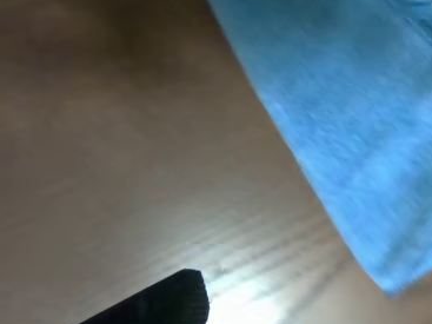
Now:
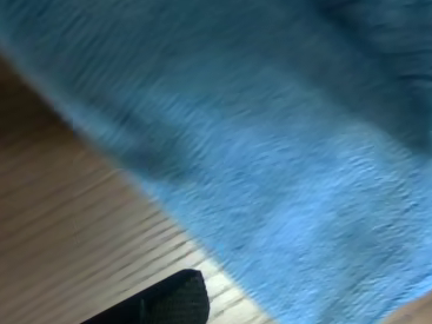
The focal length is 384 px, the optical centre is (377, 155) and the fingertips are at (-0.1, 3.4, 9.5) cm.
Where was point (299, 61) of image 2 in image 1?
[399, 49]
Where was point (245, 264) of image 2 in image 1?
[341, 199]
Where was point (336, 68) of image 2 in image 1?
[423, 56]
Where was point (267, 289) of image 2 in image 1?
[355, 221]
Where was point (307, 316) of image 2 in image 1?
[380, 248]
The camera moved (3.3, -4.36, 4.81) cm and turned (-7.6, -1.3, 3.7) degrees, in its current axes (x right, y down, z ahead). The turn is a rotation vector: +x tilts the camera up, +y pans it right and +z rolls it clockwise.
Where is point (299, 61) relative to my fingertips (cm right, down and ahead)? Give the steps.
Match in image 1: (399, 49)
Lens distortion: small
With the camera's turn undone = (399, 49) rotated by (7.6, 1.3, -3.7) degrees = (400, -10)
Disparity in x = 400 - 299 = 101 px
Pixels from centre = 400 - 377 = 23 px
Depth = (focal length * move right - pixels from centre * move ahead) / disparity = (384 * 3.3 - 23 * 4.81) / 101 = (1267.2 - 110.63) / 101 = 1156.57 / 101 = 11.5 cm
Right of the camera = (x - centre x) * depth / focal length = (299 - 377) * 11.5 / 384 = -2.3 cm
Down from the camera = (y - centre y) * depth / focal length = (61 - 155) * 11.5 / 384 = -2.8 cm
From the fingertips = (right, down, depth) - fingertips = (-2.3, -2.8, 11.5) - (-0.1, 3.4, 9.5) = (-2.2, -6.2, 2.0) cm
If I closed now, would that point be between the fingertips? no
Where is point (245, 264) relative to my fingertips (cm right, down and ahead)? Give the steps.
Match in image 1: (341, 199)
Lens distortion: small
With the camera's turn undone = (341, 199) rotated by (7.6, 1.3, -3.7) degrees = (351, 150)
Disparity in y = 150 - 264 = -114 px
Pixels from centre = 150 - 155 = -5 px
Depth = (focal length * move down - pixels from centre * move ahead) / disparity = (384 * (-4.36) - (-5) * 4.81) / (-114) = (-1674.24 - (-24.05)) / (-114) = -1650.19 / (-114) = 14.5 cm
Right of the camera = (x - centre x) * depth / focal length = (245 - 377) * 14.5 / 384 = -5.0 cm
Down from the camera = (y - centre y) * depth / focal length = (264 - 155) * 14.5 / 384 = 4.1 cm
From the fingertips = (right, down, depth) - fingertips = (-5.0, 4.1, 14.5) - (-0.1, 3.4, 9.5) = (-4.9, 0.7, 5.0) cm
If I closed now, would that point be between the fingertips? no
